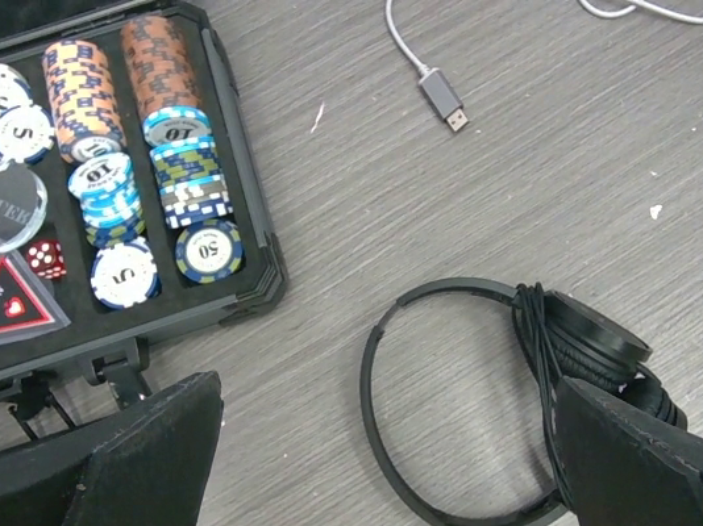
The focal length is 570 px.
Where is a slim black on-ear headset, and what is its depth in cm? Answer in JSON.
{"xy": [575, 345], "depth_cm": 30.4}
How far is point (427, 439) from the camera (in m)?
0.356
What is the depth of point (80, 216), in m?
0.346
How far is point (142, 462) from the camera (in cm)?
10.2
